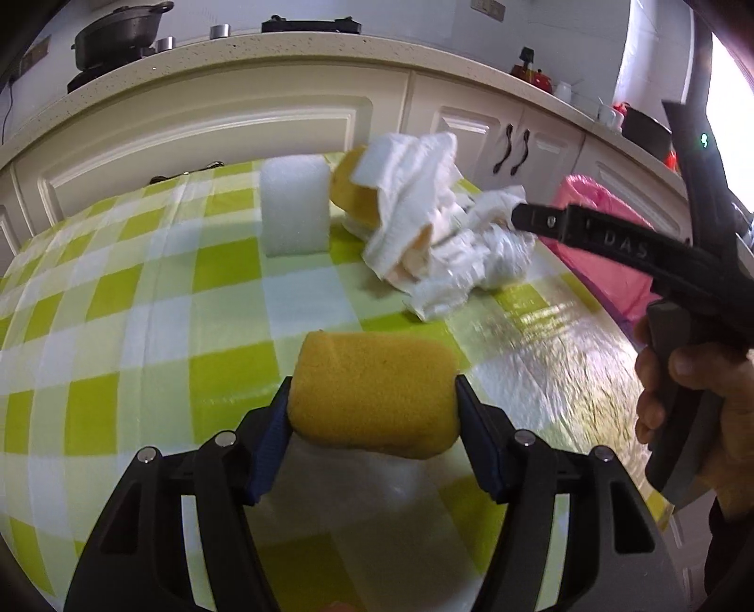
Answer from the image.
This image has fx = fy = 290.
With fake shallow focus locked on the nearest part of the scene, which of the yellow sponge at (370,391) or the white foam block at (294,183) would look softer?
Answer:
The white foam block
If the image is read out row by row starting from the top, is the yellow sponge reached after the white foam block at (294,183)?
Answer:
Yes
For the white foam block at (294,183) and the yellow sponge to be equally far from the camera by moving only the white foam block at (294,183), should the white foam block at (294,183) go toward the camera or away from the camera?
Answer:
Toward the camera
